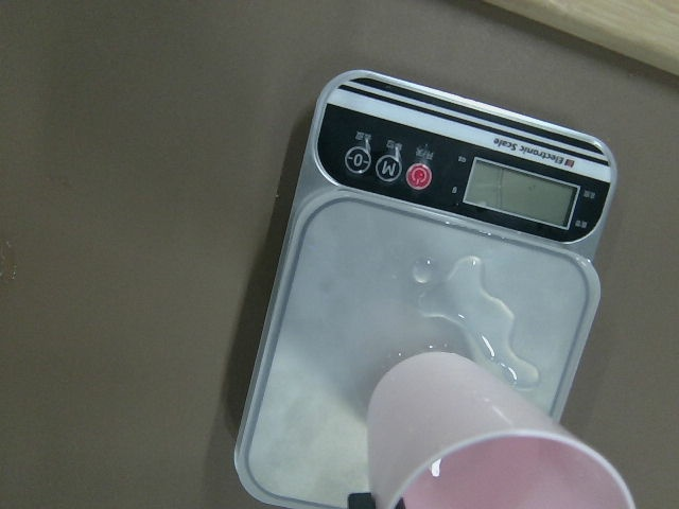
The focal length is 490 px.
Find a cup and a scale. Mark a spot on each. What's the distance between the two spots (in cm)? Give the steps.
Cup: pixel (458, 440), depth ≈ 14.4 cm
Scale: pixel (449, 212), depth ≈ 22.7 cm
Difference across the image ≈ 7.6 cm
Depth difference = 22.7 - 14.4 = 8.3 cm
Distance = √(difference across the image² + depth difference²) = √(7.6² + 8.3²) = 11.3 cm
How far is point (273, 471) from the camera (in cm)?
22.5
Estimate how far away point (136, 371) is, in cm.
24.7
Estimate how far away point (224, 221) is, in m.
0.240
